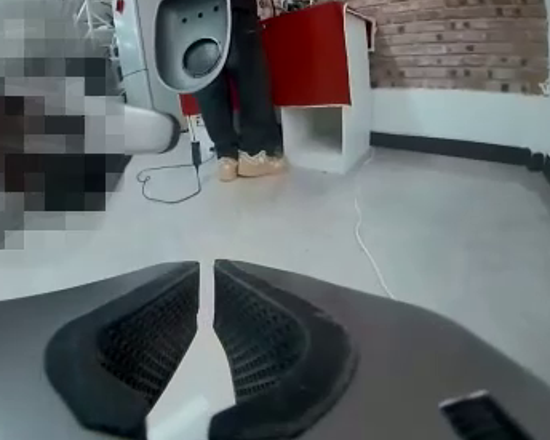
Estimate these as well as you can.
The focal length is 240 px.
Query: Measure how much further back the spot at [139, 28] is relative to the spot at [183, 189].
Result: The spot at [139, 28] sits 13.2 inches further back.
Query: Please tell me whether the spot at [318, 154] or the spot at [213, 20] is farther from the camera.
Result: The spot at [318, 154], by depth.
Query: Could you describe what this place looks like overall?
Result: It is an indoor room with a pale floor and a wall that has a brick pattern above a white lower section. A person in dark trousers and tan shoes stands by a red and white piece of furniture, with part of a grey and white machine in front of them. Thin cables lie on the floor, and black gripper fingers fill the foreground.
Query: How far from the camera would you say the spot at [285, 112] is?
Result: 46.9 inches from the camera.
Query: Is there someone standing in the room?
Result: Yes, someone is standing there.
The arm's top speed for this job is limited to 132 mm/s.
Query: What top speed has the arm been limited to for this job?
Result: The arm is limited to 132 mm/s.
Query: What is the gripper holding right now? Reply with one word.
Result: Nothing
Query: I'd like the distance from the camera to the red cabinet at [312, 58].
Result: About 34.9 inches.
